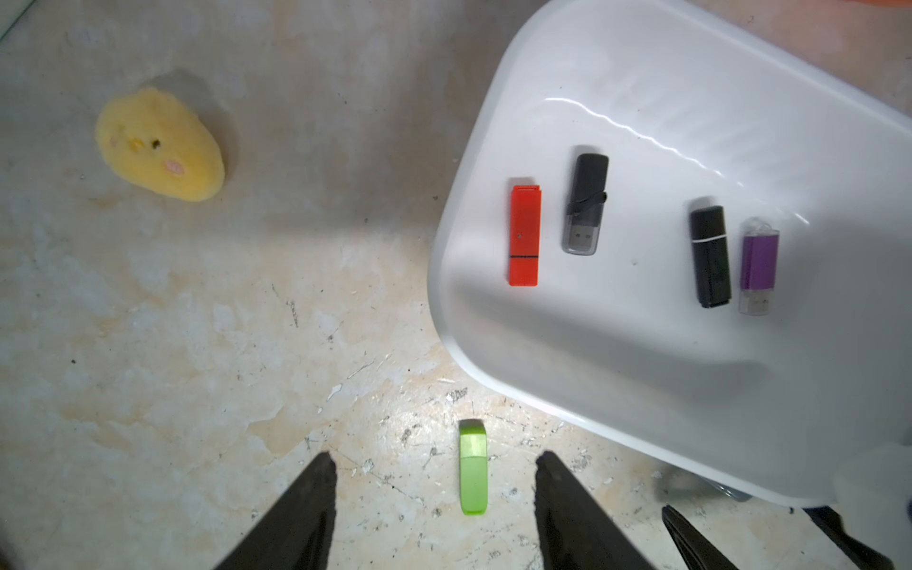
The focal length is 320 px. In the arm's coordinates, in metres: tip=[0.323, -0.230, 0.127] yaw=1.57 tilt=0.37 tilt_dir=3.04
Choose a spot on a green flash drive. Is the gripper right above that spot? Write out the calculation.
Green flash drive: pixel (473, 438)
Spot straight below the gripper: (441, 348)
Gap right in the picture ≈ 0.020 m
Gap up in the picture ≈ -0.055 m
Picture right, in the arm's axes = (cos(yaw), sin(yaw)) = (cos(1.57), sin(1.57)) = (0.001, 1.000)
Picture up, in the arm's axes = (-sin(yaw), cos(yaw)) = (-1.000, 0.001)
Move = gap right * picture right + gap up * picture up = 0.020 * (0.001, 1.000) + (-0.055) * (-1.000, 0.001) = (0.055, 0.020) m
New position = tip + move = (0.323, -0.230) + (0.055, 0.020) = (0.378, -0.210) m
Distance to move = sqrt(0.055^2 + 0.020^2) = 0.059 m
Lined up (within 0.02 m)? 0.059 >= 0.02, so no
